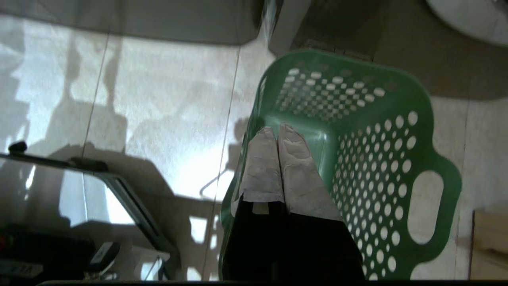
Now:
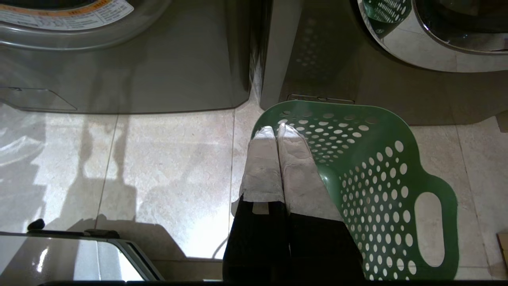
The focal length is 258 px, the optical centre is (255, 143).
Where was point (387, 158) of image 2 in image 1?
[395, 128]
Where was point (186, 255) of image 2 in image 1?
[174, 192]
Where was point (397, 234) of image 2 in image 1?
[387, 205]
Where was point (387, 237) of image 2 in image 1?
[377, 206]
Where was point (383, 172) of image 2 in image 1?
[388, 141]
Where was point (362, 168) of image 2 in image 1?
[366, 132]
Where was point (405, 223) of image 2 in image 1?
[399, 197]
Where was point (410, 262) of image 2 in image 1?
[395, 232]
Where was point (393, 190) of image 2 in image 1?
[395, 161]
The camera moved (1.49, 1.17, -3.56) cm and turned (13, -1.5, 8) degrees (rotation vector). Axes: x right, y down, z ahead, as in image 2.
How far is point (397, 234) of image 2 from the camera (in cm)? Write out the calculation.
Same point in image 1: (387, 205)
Lens distortion: small
With the camera's turn undone = (387, 205) rotated by (-13, 1.5, -8) degrees = (419, 251)
Shift in x = 419 - 397 = 22 px
Pixels from centre = 419 - 255 = 164 px
Depth = (focal length * move right - pixels from centre * move ahead) / shift = (258 * 1.49 - 164 * (-3.56)) / 22 = (384.42 - (-583.84)) / 22 = 968.26 / 22 = 44.0 cm
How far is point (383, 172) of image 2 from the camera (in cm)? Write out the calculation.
Same point in image 1: (388, 141)
Lens distortion: small
With the camera's turn undone = (388, 141) rotated by (-13, 1.5, -8) degrees = (401, 181)
Shift in x = 401 - 383 = 18 px
Pixels from centre = 401 - 255 = 146 px
Depth = (focal length * move right - pixels from centre * move ahead) / shift = (258 * 1.49 - 146 * (-3.56)) / 18 = (384.42 - (-519.76)) / 18 = 904.18 / 18 = 50.2 cm
